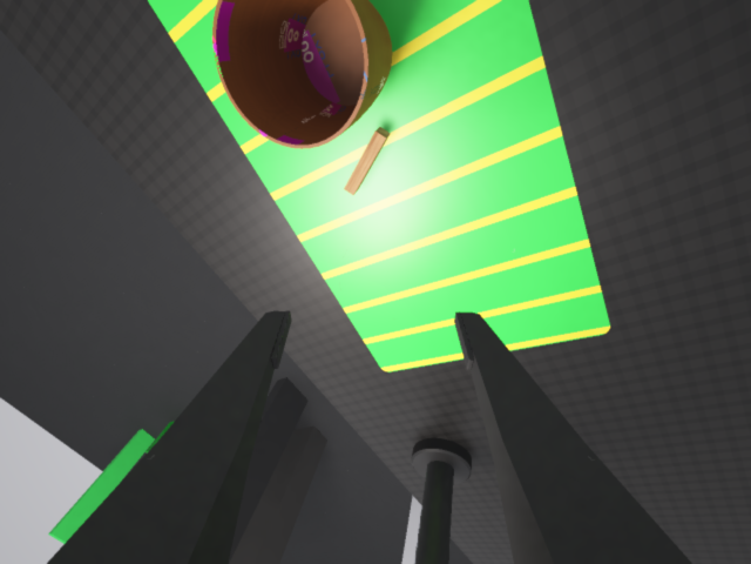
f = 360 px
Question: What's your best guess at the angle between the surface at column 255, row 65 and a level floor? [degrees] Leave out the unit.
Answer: 86

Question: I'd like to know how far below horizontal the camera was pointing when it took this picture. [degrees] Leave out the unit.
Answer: 53

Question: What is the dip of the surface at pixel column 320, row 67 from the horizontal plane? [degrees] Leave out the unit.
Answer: 0

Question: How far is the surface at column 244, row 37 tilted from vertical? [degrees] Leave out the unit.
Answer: 3

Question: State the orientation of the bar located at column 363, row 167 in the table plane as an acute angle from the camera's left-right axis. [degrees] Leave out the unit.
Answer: 60

